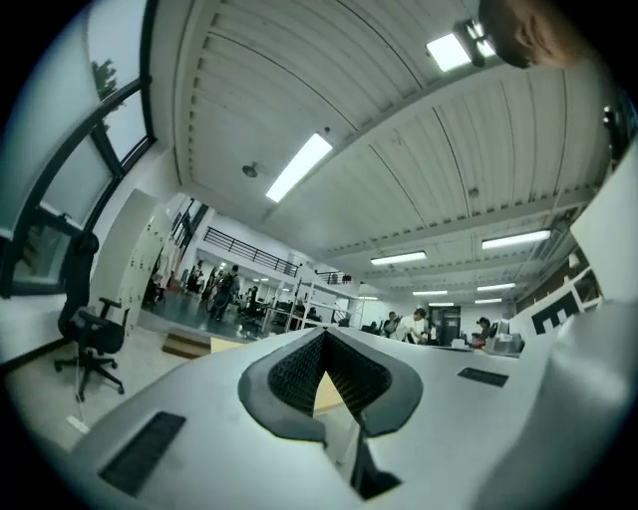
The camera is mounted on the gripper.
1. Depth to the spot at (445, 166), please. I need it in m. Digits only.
1.21
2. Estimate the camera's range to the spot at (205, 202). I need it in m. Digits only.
2.39
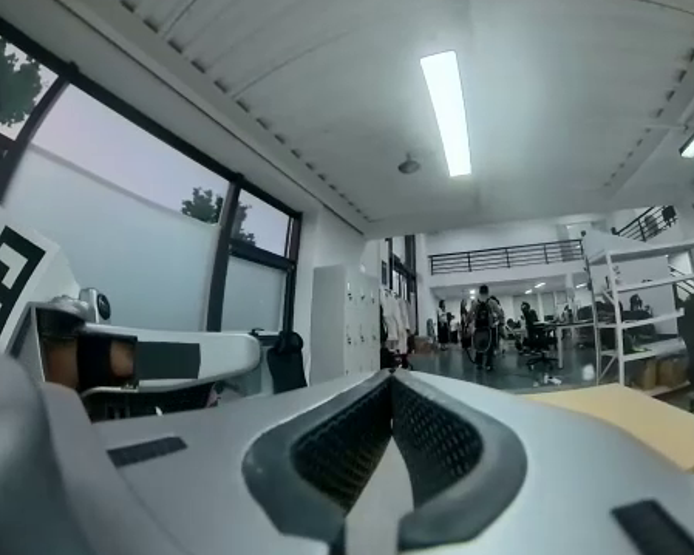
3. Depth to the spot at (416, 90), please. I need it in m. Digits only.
1.30
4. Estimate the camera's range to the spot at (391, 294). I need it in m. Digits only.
3.67
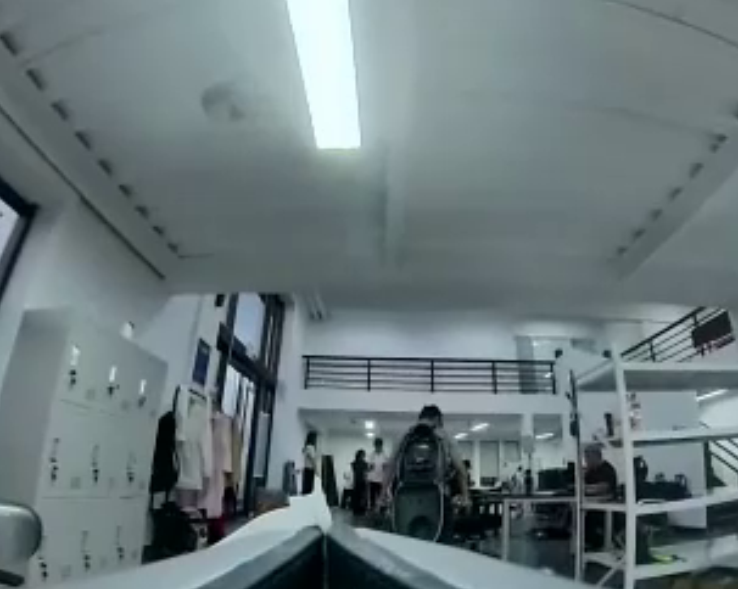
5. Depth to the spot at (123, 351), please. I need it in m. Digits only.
1.67
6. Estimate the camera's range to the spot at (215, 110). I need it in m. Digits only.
1.25
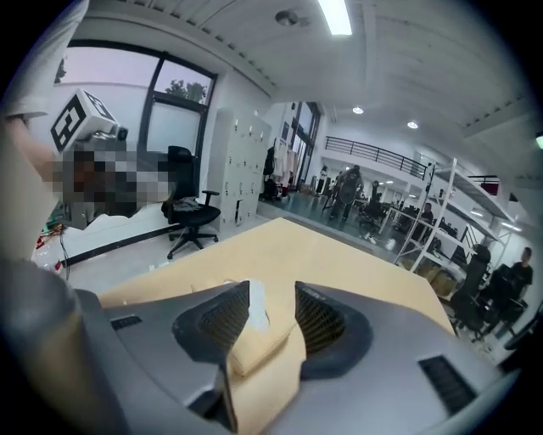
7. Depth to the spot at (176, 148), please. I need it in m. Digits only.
1.06
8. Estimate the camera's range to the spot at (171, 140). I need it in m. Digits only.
1.37
